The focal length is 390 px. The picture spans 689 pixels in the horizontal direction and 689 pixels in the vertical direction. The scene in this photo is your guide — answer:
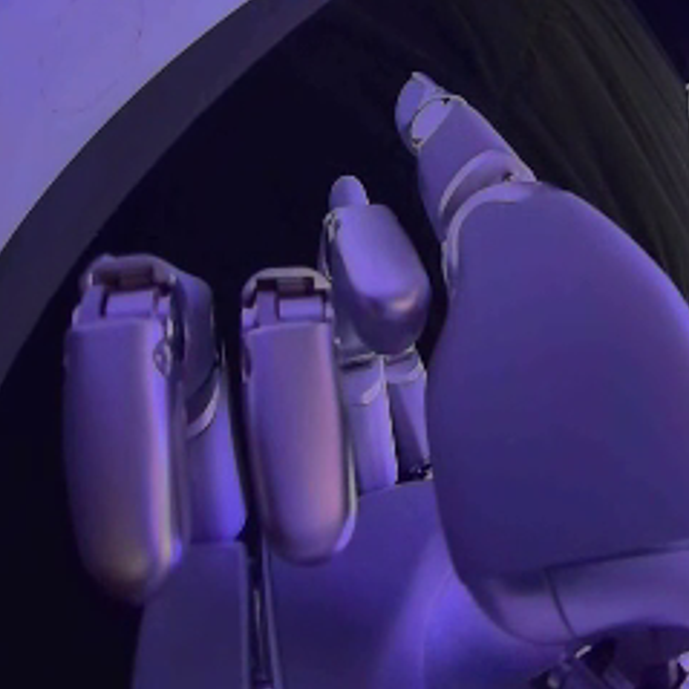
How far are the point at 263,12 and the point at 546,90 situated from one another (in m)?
1.038

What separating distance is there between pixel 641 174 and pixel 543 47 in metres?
0.635

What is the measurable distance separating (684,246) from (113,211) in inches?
78.57

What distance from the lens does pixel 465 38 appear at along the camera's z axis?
829 mm

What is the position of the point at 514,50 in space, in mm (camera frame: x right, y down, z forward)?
(482, -705, 928)

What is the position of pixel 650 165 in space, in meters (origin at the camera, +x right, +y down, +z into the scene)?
(1.320, -0.600, 1.240)

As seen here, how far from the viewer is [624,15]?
1572mm

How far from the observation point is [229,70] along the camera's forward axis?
32.2cm

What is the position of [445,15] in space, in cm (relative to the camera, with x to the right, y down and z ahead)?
(22.6, -67.0, 81.0)

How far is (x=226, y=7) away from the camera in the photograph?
22.9 centimetres

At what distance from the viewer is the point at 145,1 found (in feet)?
0.537

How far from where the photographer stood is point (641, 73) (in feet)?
4.774

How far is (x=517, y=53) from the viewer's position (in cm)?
93.1

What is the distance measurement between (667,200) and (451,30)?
128.0 cm

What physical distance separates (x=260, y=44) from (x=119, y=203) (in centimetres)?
18.1

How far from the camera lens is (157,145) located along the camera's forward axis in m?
0.296

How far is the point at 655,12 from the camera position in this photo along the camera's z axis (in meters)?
1.626
